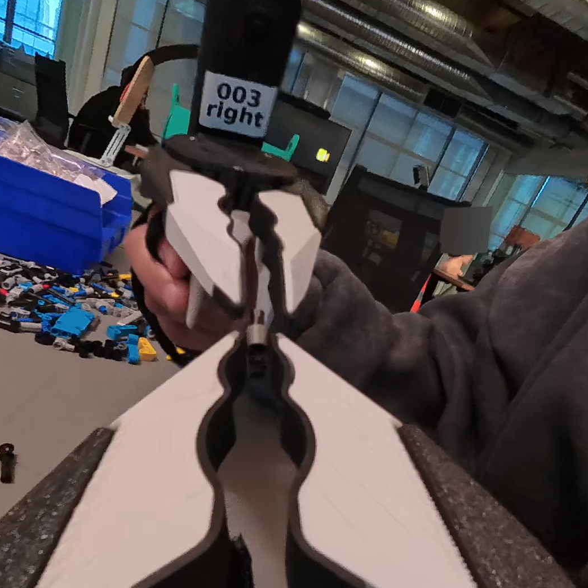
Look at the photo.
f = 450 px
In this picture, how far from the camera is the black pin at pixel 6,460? 8.5 in
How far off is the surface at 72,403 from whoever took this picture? 11.5 in
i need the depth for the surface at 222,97 10.5 in
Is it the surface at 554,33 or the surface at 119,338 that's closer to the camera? the surface at 119,338
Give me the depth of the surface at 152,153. 9.4 in
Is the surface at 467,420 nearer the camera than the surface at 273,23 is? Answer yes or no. no
